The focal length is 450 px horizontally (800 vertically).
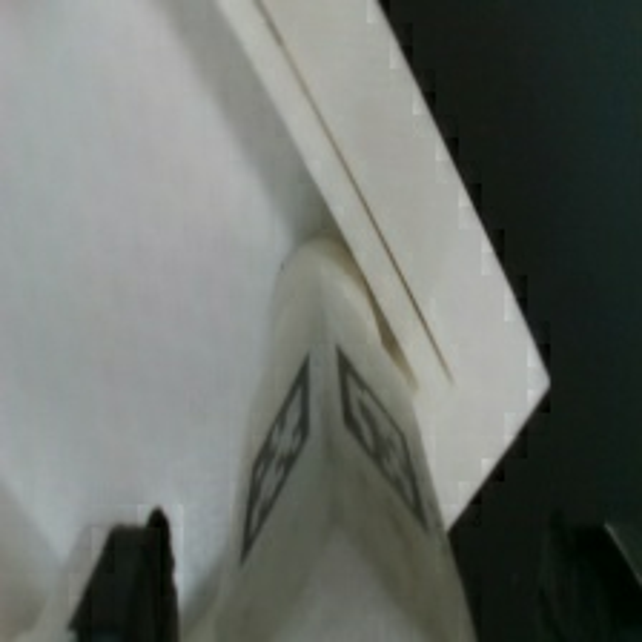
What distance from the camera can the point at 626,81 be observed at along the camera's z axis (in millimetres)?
145

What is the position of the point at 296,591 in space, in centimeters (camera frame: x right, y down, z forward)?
(-0.4, 2.1, 6.1)

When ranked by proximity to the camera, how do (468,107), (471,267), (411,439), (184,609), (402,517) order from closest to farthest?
(402,517)
(411,439)
(471,267)
(468,107)
(184,609)

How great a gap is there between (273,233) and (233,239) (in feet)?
0.042

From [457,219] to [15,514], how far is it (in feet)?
0.520

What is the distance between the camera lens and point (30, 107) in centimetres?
13.5

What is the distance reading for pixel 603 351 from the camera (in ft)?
0.529

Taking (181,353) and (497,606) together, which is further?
(497,606)

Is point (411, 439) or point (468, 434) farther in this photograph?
point (468, 434)

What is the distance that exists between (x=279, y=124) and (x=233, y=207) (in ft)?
0.068

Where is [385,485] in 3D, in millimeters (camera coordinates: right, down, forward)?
(10, 16, 77)

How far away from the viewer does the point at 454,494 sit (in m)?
0.135

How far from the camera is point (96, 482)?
158mm

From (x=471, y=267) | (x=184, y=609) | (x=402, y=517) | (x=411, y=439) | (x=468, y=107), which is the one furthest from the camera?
(x=184, y=609)

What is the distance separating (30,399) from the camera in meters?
0.152

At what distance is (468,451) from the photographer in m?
0.133

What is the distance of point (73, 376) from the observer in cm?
15.1

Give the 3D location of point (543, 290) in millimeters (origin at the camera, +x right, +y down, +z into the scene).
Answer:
(75, -5, 156)

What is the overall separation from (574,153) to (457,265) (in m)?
0.057

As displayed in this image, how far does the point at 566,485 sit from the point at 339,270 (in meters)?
0.106

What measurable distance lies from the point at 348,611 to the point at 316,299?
0.056 meters

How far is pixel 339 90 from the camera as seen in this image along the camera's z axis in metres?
0.112

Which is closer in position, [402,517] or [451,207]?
[402,517]
